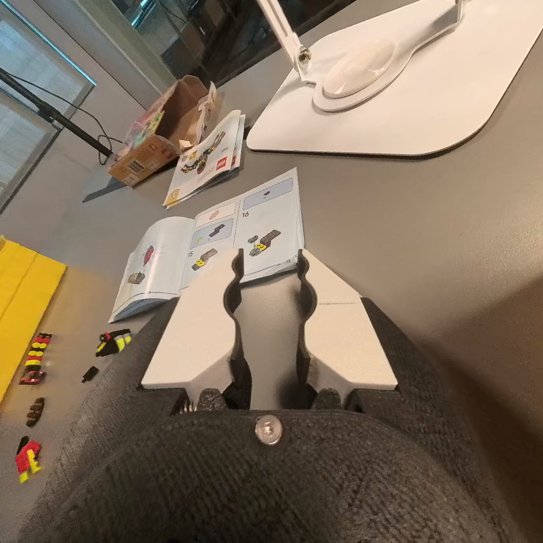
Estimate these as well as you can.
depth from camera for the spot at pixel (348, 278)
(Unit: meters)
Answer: 0.142m.
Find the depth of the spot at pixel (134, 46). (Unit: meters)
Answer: 2.536m.
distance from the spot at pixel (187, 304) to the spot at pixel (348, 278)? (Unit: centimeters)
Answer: 9.7cm.
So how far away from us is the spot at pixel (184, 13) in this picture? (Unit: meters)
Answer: 2.997m.
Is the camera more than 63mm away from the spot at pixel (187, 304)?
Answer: Yes.
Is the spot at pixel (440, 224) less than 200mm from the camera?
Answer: Yes.
